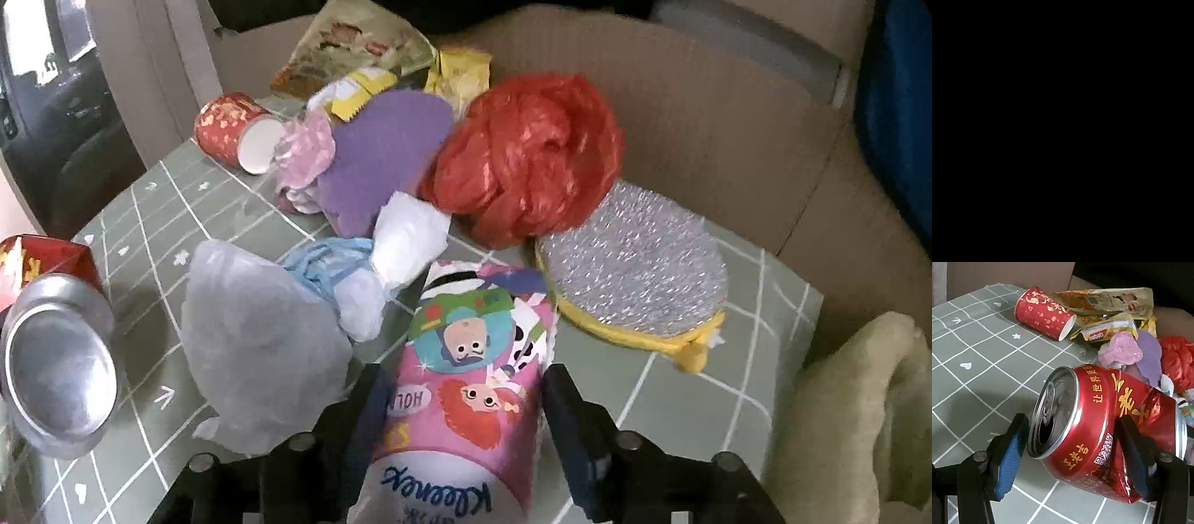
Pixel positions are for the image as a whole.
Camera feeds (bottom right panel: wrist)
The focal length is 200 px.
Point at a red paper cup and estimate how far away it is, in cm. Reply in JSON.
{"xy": [1044, 313], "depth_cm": 29.2}
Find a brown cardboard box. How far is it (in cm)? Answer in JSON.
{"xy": [1014, 263], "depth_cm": 44.7}
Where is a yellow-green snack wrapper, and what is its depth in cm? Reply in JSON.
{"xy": [1111, 300], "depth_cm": 31.4}
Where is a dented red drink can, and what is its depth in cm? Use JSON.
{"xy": [1104, 431], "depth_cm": 10.1}
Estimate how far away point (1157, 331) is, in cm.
38.3
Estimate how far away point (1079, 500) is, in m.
0.148
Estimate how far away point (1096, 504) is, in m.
0.148
